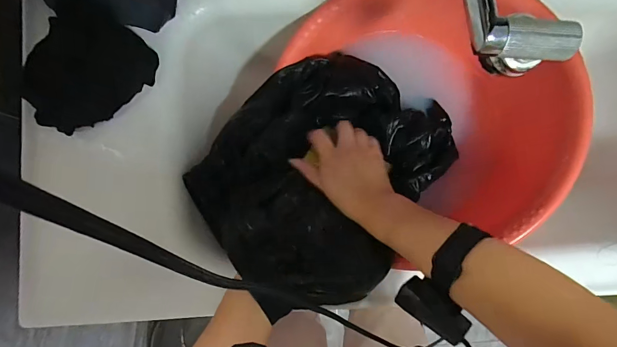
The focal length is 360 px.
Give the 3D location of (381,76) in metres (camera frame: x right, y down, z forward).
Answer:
(0.100, -0.132, 0.498)

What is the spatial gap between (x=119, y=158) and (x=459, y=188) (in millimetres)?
446

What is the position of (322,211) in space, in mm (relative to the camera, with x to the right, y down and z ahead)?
(17, 46, 441)

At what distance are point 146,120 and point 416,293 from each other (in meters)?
0.368

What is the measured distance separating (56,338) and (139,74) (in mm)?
632

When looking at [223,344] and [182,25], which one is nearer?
[223,344]

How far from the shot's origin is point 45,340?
2.340 ft

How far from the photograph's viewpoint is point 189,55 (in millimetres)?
466

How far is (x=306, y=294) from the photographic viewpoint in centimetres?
39.0

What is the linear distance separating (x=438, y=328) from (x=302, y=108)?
295mm

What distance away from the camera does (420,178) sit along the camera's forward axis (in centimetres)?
48.9

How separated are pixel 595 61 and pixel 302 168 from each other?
47.0 cm

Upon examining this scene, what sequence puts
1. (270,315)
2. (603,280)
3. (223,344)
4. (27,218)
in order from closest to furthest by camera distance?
(223,344) < (270,315) < (27,218) < (603,280)

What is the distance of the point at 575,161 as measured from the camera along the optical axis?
0.385 m

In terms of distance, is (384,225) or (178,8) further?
(178,8)

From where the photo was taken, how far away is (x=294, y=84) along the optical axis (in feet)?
1.570

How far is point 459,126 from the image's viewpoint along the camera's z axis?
50.5 cm

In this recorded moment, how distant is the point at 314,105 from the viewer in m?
0.475

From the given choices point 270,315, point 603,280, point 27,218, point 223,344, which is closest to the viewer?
point 223,344

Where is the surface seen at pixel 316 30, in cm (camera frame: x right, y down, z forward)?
(1.1, -18.2, 46.5)

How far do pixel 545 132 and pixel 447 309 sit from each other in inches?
9.56

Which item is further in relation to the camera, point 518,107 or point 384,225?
point 518,107

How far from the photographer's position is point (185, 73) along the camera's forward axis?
0.466 m
